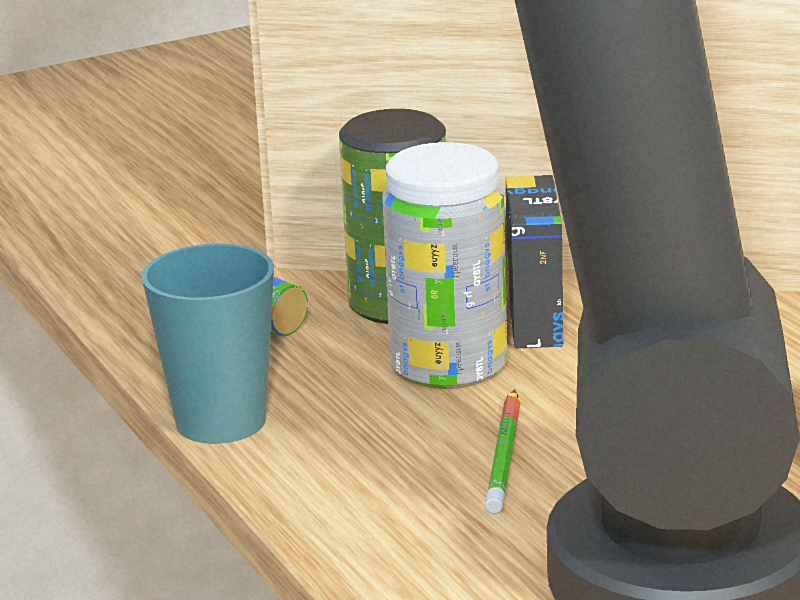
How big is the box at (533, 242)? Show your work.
Real span ≈ 10.8 cm
Opposite edges: (532, 176), (536, 347)
Span in pixels = sqrt((536 - 532)^2 + (347 - 176)^2) = 171 px
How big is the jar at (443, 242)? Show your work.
Real span ≈ 14.3 cm
Opposite edges: (441, 143), (448, 388)
Span in pixels = sqrt((448 - 441)^2 + (388 - 143)^2) = 245 px
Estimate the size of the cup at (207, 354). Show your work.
Real span ≈ 11.4 cm
Opposite edges: (207, 244), (207, 443)
Span in pixels = 443 - 244 = 199 px
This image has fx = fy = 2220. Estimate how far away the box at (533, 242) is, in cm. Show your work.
Distance from the camera = focal length * real span / span in pixels = 2220 * 10.8 / 171 = 140.2 cm
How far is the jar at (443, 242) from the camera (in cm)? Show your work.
Distance from the camera = focal length * real span / span in pixels = 2220 * 14.3 / 245 = 129.6 cm
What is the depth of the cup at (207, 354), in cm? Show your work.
Distance from the camera = focal length * real span / span in pixels = 2220 * 11.4 / 199 = 127.2 cm
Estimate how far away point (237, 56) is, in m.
1.856
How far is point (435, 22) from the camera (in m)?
1.378
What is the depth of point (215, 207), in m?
1.571
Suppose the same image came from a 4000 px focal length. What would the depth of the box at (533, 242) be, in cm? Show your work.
Distance from the camera = focal length * real span / span in pixels = 4000 * 10.8 / 171 = 252.6 cm
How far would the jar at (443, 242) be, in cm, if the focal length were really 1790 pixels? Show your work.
Distance from the camera = focal length * real span / span in pixels = 1790 * 14.3 / 245 = 104.5 cm
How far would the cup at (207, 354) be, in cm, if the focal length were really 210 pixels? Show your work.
Distance from the camera = focal length * real span / span in pixels = 210 * 11.4 / 199 = 12.0 cm
